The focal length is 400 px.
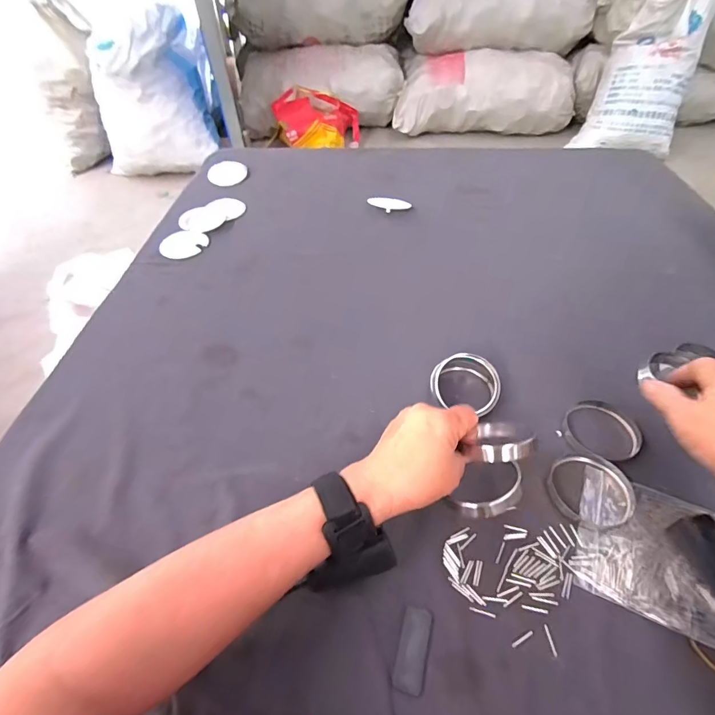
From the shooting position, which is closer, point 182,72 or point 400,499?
point 400,499

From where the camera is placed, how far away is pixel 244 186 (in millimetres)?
802

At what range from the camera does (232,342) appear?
1.634ft

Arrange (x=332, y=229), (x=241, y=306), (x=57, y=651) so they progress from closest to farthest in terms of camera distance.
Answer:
(x=57, y=651) → (x=241, y=306) → (x=332, y=229)

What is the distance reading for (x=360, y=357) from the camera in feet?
1.676

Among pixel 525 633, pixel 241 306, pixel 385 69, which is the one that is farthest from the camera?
pixel 385 69

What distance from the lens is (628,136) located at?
173.5 centimetres

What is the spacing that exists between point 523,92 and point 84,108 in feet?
6.706

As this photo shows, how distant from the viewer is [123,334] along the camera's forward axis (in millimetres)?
509

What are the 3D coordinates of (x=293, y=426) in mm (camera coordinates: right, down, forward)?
(-70, 76, 439)

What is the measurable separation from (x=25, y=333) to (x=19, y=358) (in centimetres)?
7.4

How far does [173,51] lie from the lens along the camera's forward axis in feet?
5.463

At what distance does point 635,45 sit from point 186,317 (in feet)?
7.224

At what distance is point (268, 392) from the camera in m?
0.464

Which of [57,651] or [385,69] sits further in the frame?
[385,69]

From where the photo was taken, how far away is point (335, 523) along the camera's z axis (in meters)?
0.277

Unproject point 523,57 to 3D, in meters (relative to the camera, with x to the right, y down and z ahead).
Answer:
(0.745, -1.348, 1.799)

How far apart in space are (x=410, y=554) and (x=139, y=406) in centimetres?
33.5

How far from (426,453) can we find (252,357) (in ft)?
0.858

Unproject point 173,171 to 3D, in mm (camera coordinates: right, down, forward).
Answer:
(-850, -861, 1848)

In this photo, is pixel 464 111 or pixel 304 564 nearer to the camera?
pixel 304 564

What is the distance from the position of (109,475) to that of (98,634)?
0.218 meters

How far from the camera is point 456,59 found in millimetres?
1887
